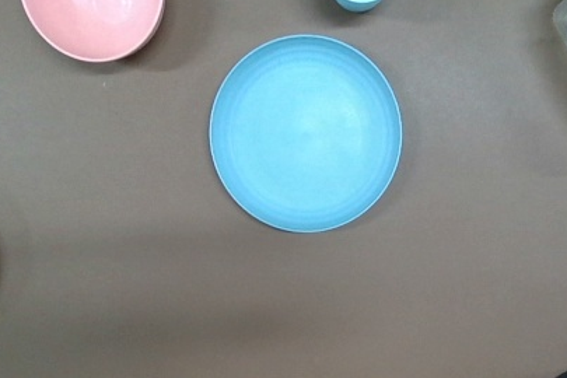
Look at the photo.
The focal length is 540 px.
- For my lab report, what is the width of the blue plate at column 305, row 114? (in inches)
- 7.9 inches
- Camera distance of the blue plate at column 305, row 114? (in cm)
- 57.3 centimetres
